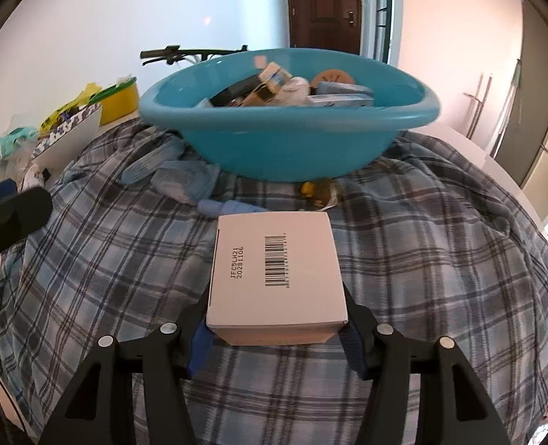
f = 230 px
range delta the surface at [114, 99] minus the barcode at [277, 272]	30 centimetres
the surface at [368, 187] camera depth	21 centimetres
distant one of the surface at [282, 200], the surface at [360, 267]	The surface at [282, 200]
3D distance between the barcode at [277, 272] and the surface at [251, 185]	14 centimetres
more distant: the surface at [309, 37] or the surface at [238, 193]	The surface at [309, 37]
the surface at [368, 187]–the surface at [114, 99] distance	60 centimetres
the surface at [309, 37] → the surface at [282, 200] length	405 centimetres
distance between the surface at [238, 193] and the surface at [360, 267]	13 centimetres
